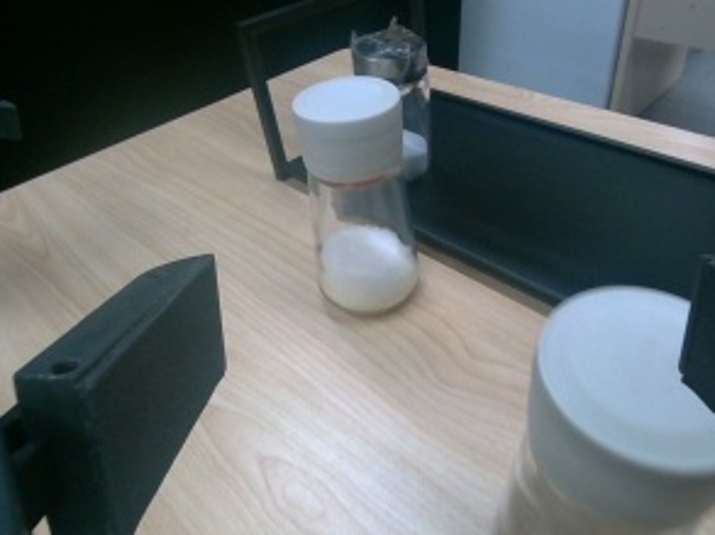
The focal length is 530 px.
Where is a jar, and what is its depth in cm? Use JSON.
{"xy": [350, 106], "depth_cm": 30.7}
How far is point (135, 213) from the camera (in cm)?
48.8
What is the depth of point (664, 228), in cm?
41.8
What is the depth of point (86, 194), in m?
0.522
